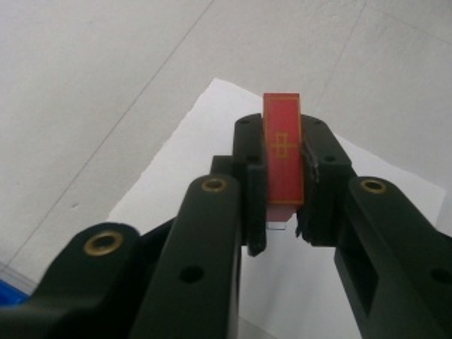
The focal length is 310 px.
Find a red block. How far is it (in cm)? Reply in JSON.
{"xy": [281, 102], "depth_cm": 10.4}
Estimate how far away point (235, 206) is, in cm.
7.2
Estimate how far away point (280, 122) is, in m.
0.10
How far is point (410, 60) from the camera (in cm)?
20.4
